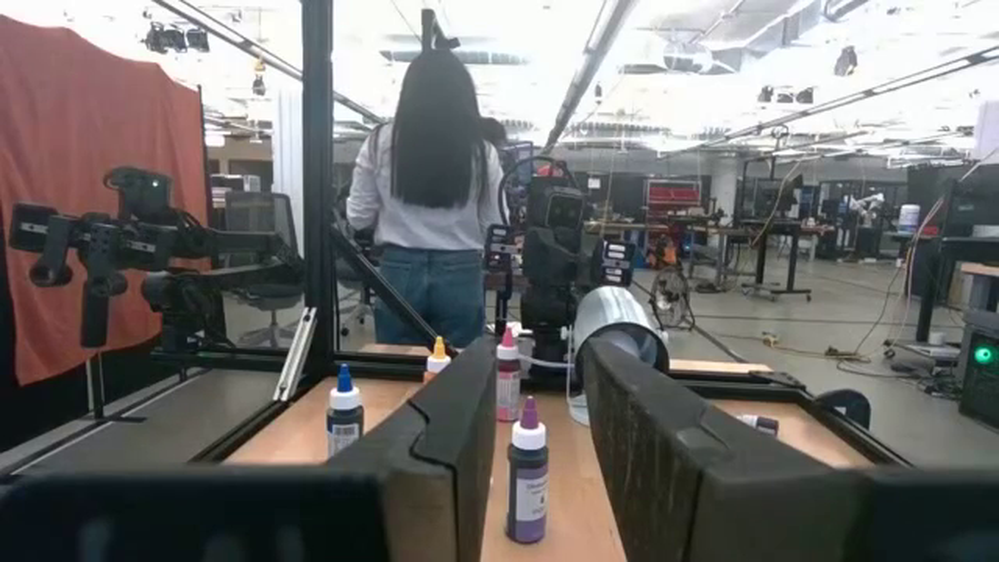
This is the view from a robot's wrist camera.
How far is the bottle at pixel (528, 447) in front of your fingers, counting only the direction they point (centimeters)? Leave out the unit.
24.2
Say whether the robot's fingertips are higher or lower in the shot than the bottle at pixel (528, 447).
higher
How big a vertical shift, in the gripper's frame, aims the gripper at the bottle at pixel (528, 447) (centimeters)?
down by 21.4
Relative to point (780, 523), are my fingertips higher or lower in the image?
higher
